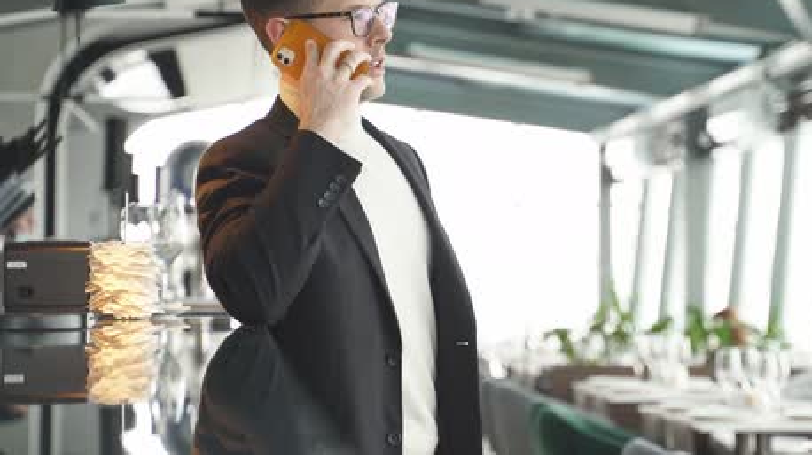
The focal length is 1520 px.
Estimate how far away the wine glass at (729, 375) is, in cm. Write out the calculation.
Edge pixels: (725, 347), (737, 404)
Physical span: about 22.2 cm
Span in the image = sqrt((737 - 725)^2 + (404 - 347)^2) = 58 px
Distance from the camera = focal length * physical span / span in the image = 1520 * 22.2 / 58 = 581.8 cm
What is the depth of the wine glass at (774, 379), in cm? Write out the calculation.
Edge pixels: (775, 347), (775, 405)
Physical span: about 21.6 cm
Span in the image = 405 - 347 = 58 px
Distance from the camera = focal length * physical span / span in the image = 1520 * 21.6 / 58 = 566.1 cm
